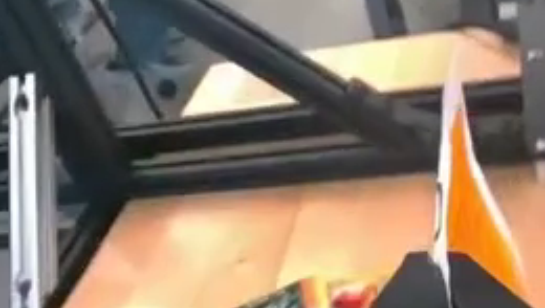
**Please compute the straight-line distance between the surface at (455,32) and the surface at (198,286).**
Roughly 31.0 centimeters in a straight line.

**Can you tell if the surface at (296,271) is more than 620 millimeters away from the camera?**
No.

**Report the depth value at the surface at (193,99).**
Roughly 60.4 centimeters.

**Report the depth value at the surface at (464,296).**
The depth is 8.6 centimeters.

